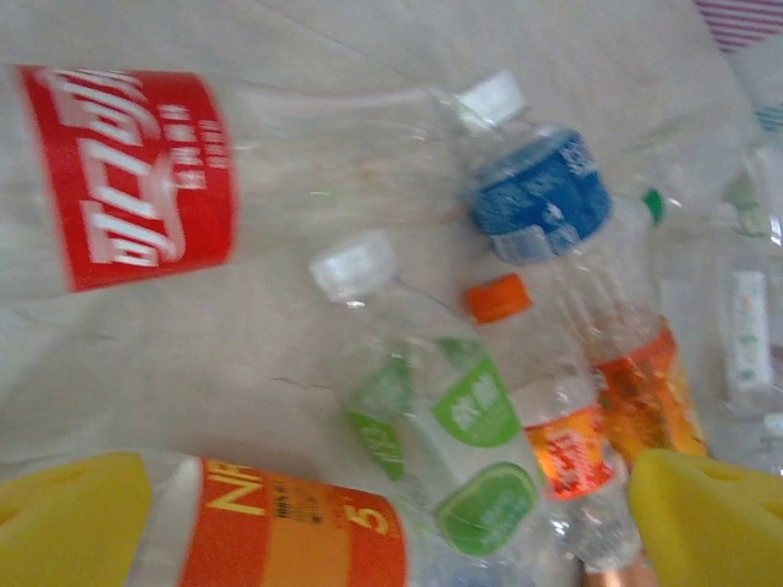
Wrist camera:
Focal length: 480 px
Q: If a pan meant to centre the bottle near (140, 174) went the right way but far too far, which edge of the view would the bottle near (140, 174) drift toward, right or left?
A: right
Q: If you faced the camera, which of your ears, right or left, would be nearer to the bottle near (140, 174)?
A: right
